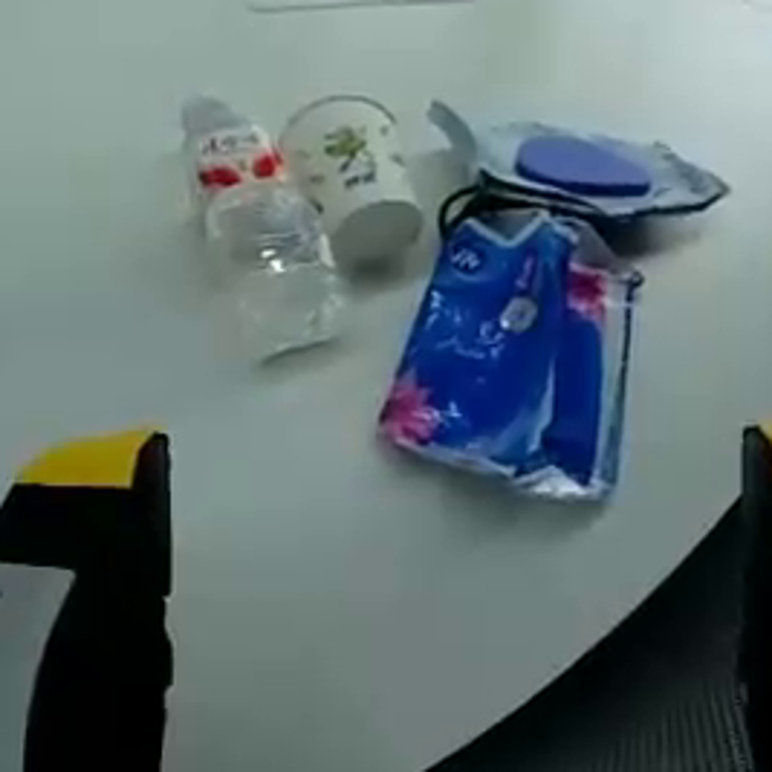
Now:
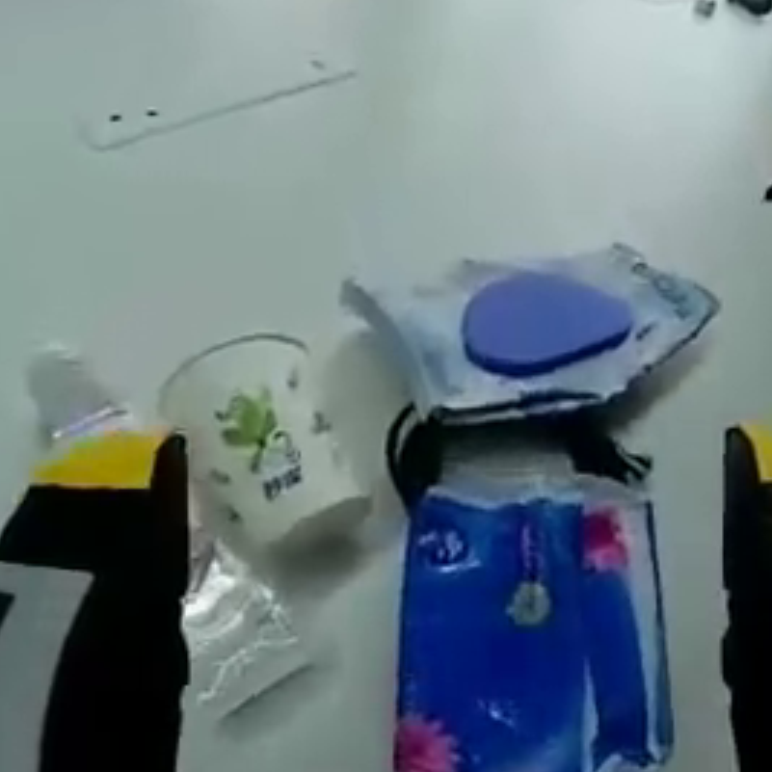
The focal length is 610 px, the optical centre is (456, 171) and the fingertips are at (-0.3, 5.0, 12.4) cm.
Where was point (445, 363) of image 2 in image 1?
[498, 166]
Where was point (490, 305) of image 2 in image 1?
[541, 145]
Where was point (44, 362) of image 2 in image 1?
[196, 103]
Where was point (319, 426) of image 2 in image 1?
[395, 160]
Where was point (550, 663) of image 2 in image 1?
[523, 362]
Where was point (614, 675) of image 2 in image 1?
[574, 400]
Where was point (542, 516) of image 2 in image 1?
[543, 252]
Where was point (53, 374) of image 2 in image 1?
[203, 112]
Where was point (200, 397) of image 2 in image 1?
[315, 127]
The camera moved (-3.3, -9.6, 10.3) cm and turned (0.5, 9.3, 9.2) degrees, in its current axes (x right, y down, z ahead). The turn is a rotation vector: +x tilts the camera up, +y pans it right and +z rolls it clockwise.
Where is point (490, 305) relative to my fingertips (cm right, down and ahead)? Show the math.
Same point in image 1: (541, 145)
Lens distortion: small
Without the rotation = (541, 145) rotated by (-0.5, -9.3, -9.2) degrees = (437, 145)
Parallax in y = 145 − 305 = -160 px
Pixels from centre = 145 − 171 = -26 px
Depth = (focal length × move down − pixels from centre × move ahead) ÷ parallax = (610 × (-9.6) − (-26) × 10.3) ÷ (-160) = (-5856 − (-267.8)) ÷ (-160) = -5588.2 ÷ (-160) = 34.9 cm
Right of the camera = (x − centre x) × depth ÷ focal length = (490 − 456) × 34.9 ÷ 610 = 1.9 cm
Down from the camera = (y − centre y) × depth ÷ focal length = (305 − 171) × 34.9 ÷ 610 = 7.7 cm
From the fingertips = (right, down, depth) − fingertips = (1.9, 7.7, 34.9) − (-0.3, 5.0, 12.4) = (2.2, 2.7, 22.5) cm
Would the fingertips close on that exact spot? no
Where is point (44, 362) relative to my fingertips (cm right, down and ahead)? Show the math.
Same point in image 1: (196, 103)
Lens distortion: too large to triangulate
Estimated depth ≈ 21.9 cm
Right of the camera ≈ -18.6 cm
Down from the camera ≈ 8.6 cm
From the fingertips = (right, down, depth) − fingertips = (-18.6, 8.6, 21.9) − (-0.3, 5.0, 12.4) = (-18.3, 3.6, 9.5) cm
Would the fingertips close on that exact spot? no
